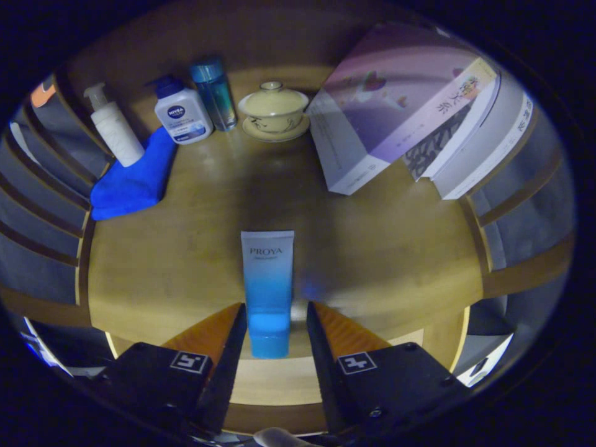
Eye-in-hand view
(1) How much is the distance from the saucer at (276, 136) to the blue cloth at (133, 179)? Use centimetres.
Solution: Roughly 19.4 centimetres in a straight line.
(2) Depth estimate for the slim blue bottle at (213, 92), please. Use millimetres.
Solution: Around 174 millimetres.
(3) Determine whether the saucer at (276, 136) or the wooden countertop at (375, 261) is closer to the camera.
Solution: Going with the wooden countertop.
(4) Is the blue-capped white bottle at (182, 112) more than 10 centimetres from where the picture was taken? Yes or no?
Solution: Yes
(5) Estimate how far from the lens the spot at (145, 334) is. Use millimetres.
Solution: About 132 millimetres.
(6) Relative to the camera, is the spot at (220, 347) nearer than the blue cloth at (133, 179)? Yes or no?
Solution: Yes
